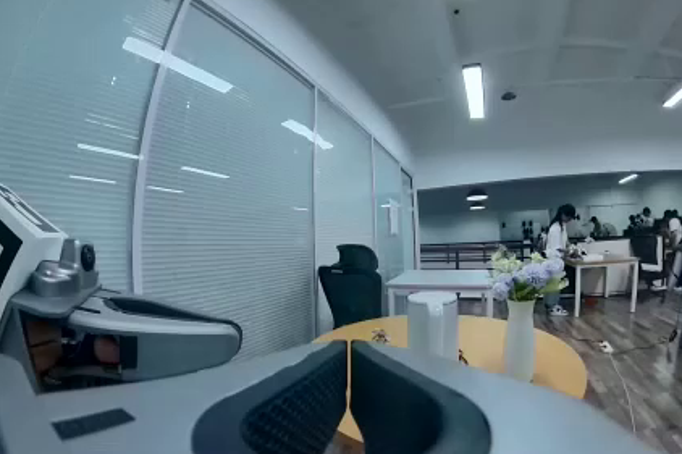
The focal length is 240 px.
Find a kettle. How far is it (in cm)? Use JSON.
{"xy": [432, 327], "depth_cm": 49.5}
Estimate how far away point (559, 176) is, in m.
3.355
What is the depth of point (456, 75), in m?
3.056
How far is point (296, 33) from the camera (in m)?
1.560
